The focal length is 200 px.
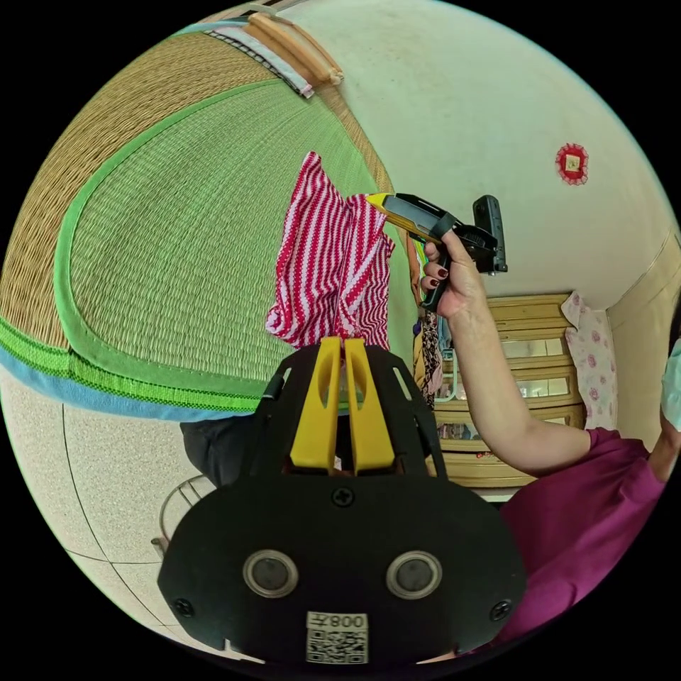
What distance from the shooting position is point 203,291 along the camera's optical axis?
0.531ft

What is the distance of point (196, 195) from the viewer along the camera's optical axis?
139mm

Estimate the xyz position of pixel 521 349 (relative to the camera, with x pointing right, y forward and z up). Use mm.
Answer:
(2012, 1736, -22)

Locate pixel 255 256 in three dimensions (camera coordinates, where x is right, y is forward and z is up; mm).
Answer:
(-112, 221, 114)

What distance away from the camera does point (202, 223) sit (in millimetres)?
153

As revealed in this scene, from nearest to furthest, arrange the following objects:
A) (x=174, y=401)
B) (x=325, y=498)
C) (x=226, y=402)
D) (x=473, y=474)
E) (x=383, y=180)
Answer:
(x=325, y=498)
(x=174, y=401)
(x=226, y=402)
(x=383, y=180)
(x=473, y=474)

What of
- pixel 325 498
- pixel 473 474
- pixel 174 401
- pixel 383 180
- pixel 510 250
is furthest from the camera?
pixel 473 474

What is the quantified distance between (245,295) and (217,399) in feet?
0.39

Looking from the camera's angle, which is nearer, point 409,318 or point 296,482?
point 296,482

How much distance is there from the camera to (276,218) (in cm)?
25.3

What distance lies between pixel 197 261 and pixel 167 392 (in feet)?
0.41

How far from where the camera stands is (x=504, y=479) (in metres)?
1.48

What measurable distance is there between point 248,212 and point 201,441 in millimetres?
351

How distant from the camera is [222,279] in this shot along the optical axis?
181 millimetres

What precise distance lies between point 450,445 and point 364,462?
2431 mm

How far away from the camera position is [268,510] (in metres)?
0.04

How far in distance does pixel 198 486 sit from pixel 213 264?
3.117ft

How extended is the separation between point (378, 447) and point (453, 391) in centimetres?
221.5

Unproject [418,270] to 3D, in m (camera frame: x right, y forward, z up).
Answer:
(0.462, 1.152, 0.481)

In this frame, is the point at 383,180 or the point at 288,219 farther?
the point at 383,180

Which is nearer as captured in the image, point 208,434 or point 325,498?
point 325,498

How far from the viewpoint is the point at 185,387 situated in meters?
0.14

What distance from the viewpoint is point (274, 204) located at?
247mm
